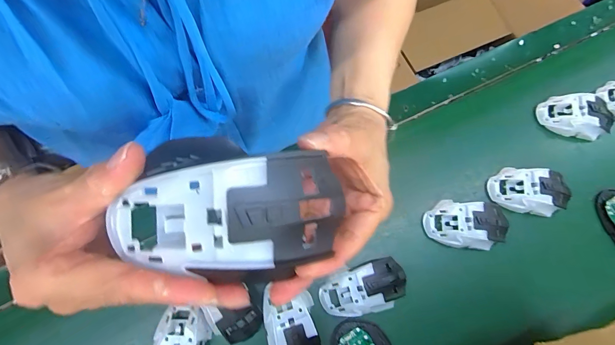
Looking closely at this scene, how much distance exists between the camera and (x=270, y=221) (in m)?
0.154

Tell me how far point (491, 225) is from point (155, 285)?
0.447 m

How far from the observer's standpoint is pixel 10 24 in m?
0.136

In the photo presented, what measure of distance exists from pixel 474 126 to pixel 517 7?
0.683 metres

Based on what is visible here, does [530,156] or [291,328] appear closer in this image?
[291,328]

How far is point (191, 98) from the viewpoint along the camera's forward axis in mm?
210

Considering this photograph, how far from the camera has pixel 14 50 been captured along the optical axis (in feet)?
0.467

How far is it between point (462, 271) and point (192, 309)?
40.0 centimetres

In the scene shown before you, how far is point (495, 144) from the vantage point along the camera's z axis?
21.49 inches

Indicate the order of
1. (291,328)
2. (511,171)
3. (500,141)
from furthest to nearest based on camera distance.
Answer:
(500,141) → (511,171) → (291,328)

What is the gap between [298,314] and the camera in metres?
0.418

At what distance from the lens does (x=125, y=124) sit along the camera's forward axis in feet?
0.660

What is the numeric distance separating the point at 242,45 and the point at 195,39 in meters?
0.025

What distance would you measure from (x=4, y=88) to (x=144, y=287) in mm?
112

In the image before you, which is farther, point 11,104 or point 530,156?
point 530,156

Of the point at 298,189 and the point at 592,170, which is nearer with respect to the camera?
the point at 298,189

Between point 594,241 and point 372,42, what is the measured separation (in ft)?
1.585

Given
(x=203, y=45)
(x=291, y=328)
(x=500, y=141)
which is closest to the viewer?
(x=203, y=45)

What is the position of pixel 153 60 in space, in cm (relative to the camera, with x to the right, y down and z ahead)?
(-8.3, -6.1, 17.9)

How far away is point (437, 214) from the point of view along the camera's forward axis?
18.80 inches

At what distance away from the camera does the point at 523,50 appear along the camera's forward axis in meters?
0.586

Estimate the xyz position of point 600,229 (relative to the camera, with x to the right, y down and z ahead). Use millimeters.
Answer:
(437, 85, 497)

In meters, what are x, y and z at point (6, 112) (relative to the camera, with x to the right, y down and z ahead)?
(-0.150, -0.030, 0.166)
